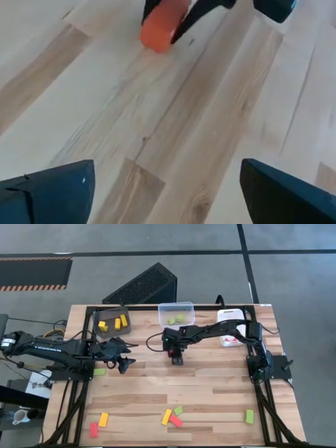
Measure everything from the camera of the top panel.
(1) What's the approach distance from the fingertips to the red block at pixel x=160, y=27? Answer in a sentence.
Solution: The red block at pixel x=160, y=27 lies ahead of the gripper tips, along the gripper axis, by 199 mm.
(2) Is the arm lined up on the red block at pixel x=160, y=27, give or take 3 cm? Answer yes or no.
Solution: No.
